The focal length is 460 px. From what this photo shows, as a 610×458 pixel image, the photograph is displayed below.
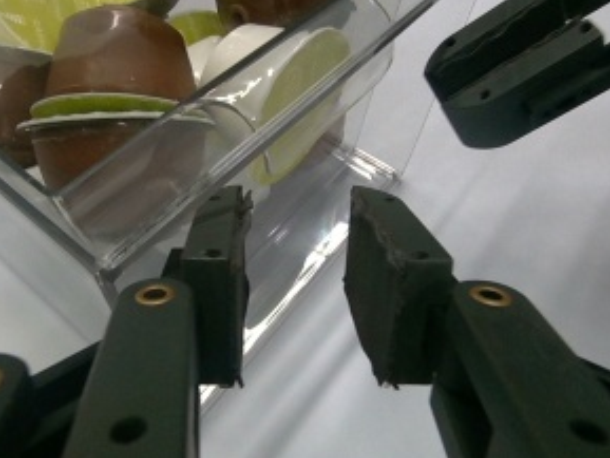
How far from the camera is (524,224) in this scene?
225 millimetres

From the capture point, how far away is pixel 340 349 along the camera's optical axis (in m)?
0.180

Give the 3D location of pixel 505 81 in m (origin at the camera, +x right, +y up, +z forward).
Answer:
(0.054, 0.040, 0.129)

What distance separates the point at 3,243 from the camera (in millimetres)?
161

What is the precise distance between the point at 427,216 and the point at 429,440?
0.330 ft

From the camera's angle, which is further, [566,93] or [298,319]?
[298,319]

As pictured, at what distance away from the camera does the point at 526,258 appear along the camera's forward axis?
214mm

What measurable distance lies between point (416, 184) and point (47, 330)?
0.179m

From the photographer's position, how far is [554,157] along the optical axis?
10.03 inches

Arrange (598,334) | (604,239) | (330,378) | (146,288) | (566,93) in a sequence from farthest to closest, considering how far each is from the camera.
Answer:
(604,239)
(598,334)
(330,378)
(566,93)
(146,288)

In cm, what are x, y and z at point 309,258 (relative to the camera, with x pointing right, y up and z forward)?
(0.1, -1.3, 20.2)

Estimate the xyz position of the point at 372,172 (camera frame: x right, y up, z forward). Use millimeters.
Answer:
(33, 29, 234)

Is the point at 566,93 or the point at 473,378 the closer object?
the point at 473,378

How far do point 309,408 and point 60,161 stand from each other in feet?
0.387

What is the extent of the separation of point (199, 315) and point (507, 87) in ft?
0.337

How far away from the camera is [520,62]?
5.06 inches

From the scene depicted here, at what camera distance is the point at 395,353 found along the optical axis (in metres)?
0.083

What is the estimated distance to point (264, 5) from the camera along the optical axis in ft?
0.575

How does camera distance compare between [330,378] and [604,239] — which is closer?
[330,378]

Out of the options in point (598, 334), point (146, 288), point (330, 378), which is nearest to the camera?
point (146, 288)

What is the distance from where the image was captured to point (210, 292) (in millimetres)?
76

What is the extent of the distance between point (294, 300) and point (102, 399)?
0.141 metres

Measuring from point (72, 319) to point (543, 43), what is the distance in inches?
7.02
